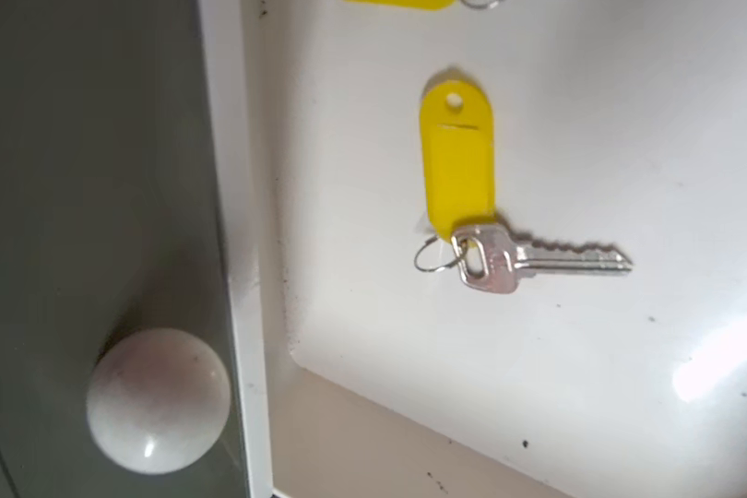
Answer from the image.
If this photo were flipped top-to-bottom, would the yellow-tagged key near (x=453, y=109) appear to the right or left of the white knob? Format: JSON
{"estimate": "right"}

Would taping a card over the left half of the image leave the white knob mostly uncovered? Format: JSON
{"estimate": "no"}

Scanning the photo from top to bottom, do you reach the yellow-tagged key near (x=453, y=109) before the white knob? Format: JSON
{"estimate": "yes"}

